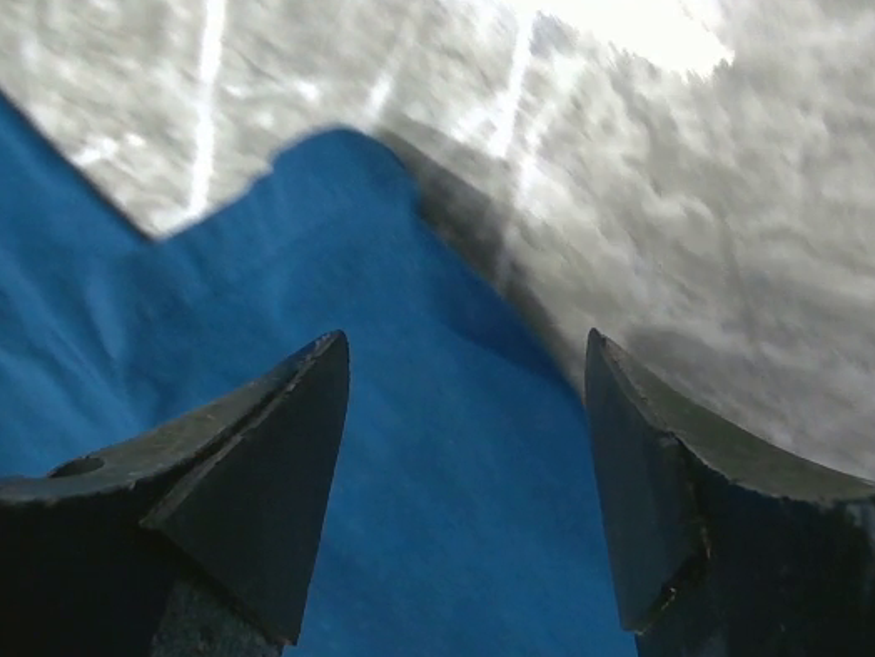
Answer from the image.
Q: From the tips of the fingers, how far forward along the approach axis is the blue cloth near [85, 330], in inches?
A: Around 2.5 inches forward.
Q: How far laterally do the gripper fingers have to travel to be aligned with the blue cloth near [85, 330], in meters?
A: 0.153 meters to the left, more or less.
